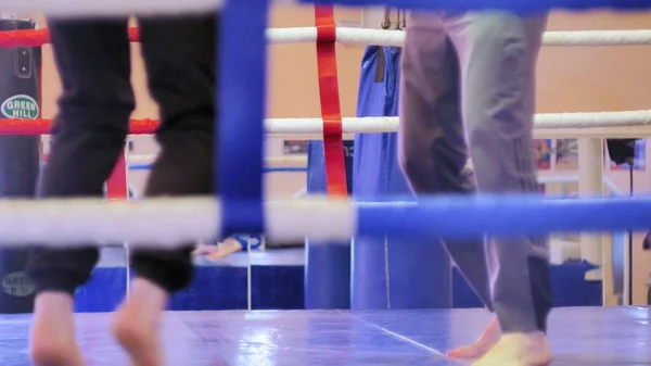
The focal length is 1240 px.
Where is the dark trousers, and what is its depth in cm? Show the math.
Pixel: (107, 129)
Edges: (73, 292), (153, 19)
Size in pixels = sqrt((153 - 73)**2 + (292 - 19)**2) = 284 px
Actual size ~ 67.1 cm
Depth = focal length * actual size / size in pixels = 1240 * 67.1 / 284 = 293.0 cm
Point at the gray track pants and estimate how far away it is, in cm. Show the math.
Pixel: (487, 129)
Edges: (452, 16), (515, 331)
Size in pixels = sqrt((515 - 452)**2 + (331 - 16)**2) = 321 px
Actual size ~ 85.9 cm
Depth = focal length * actual size / size in pixels = 1240 * 85.9 / 321 = 331.8 cm
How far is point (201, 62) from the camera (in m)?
2.920
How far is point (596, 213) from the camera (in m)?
2.667
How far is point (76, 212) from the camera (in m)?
2.591
